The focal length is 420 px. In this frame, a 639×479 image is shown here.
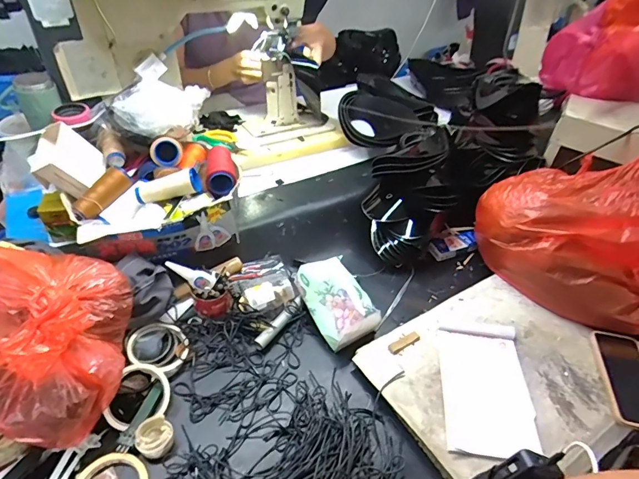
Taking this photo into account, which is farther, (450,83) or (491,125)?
(450,83)

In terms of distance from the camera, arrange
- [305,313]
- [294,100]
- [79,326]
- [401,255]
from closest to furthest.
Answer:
[79,326]
[305,313]
[401,255]
[294,100]

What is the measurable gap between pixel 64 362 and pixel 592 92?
1.031 metres

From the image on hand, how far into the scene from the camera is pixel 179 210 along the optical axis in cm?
70.2

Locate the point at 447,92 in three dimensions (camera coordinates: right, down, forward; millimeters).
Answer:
(378, -434, 1250)

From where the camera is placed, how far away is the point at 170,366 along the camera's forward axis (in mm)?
661

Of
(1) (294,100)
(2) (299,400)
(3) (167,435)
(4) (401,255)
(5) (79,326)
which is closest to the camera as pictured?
(5) (79,326)

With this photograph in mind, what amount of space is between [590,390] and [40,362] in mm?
778

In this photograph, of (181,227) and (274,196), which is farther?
(274,196)

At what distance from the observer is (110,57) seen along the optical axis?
0.790 m

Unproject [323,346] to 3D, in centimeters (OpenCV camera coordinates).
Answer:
(0.8, 18.9, 74.6)

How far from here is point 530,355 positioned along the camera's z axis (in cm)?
71.0

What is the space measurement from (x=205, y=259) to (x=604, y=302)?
71.2 cm

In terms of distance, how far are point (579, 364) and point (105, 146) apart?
35.91 inches

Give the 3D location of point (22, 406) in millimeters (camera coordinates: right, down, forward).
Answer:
(-355, 200, 507)

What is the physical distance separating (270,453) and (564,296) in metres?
0.554

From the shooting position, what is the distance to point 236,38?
1.123 metres

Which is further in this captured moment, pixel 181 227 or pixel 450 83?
pixel 450 83

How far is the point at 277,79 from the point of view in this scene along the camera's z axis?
1.032m

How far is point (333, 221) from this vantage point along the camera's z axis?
0.899 meters

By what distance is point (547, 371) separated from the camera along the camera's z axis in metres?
0.688

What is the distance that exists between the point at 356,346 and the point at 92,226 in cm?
48.1

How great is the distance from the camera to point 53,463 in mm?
564
